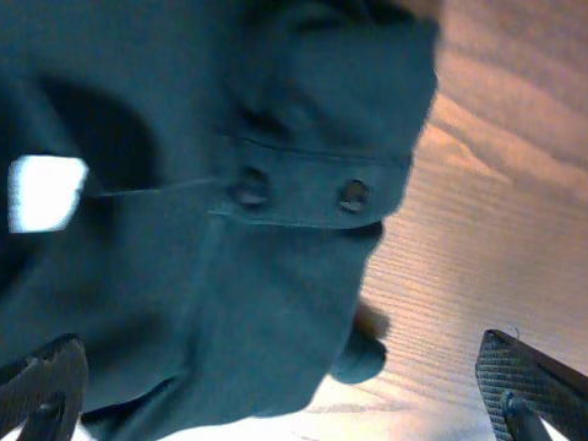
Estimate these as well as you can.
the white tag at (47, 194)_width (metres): 0.037
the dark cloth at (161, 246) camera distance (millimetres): 208
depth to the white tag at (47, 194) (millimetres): 202
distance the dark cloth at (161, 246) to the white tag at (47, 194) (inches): 2.5
